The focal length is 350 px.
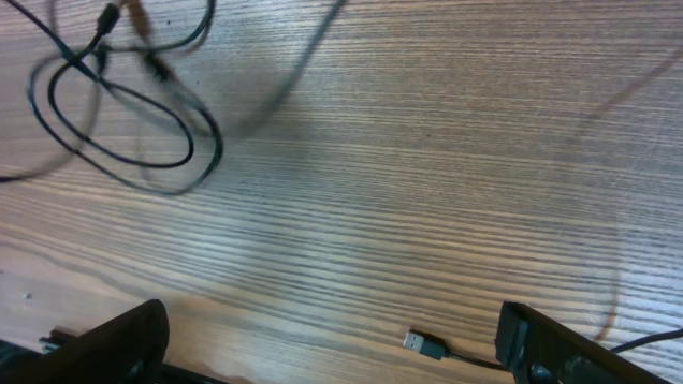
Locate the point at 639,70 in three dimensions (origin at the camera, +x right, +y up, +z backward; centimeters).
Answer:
(14.7, 6.0, -17.1)

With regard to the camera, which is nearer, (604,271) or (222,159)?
(604,271)

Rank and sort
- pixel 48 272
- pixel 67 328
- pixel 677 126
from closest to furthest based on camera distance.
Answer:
pixel 677 126 → pixel 48 272 → pixel 67 328

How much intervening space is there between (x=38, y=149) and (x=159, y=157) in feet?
0.504

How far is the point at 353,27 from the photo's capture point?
0.674ft

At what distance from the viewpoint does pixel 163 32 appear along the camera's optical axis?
247 millimetres

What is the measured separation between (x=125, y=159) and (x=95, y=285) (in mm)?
184

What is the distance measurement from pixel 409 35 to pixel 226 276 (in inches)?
9.79

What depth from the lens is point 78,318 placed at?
0.426 meters

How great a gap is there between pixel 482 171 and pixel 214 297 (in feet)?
0.868

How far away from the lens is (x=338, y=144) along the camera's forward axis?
9.24 inches

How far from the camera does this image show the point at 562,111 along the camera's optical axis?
187 mm

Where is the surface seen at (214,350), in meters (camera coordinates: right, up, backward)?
(-0.133, -0.166, -0.361)

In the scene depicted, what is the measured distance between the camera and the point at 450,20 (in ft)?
0.620

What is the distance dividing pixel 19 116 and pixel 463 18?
0.400 m

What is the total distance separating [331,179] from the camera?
0.246m

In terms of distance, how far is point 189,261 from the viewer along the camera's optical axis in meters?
0.323

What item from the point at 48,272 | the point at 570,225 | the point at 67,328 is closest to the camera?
the point at 570,225

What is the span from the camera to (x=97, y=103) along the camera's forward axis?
290 millimetres

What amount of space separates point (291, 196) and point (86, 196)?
22.7cm

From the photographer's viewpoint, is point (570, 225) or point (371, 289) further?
point (371, 289)

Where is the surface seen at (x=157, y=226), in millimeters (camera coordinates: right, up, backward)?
(-171, -32, -320)

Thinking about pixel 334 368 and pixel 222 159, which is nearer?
pixel 222 159
